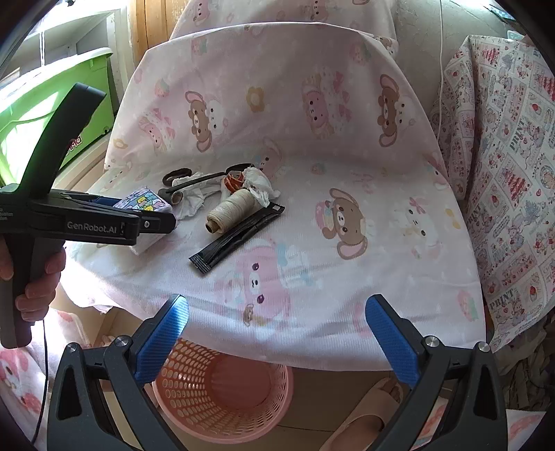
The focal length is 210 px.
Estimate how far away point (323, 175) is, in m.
0.264
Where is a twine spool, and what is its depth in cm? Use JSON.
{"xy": [238, 205], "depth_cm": 19.5}
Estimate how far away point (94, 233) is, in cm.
9.7
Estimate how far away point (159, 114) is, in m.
0.260
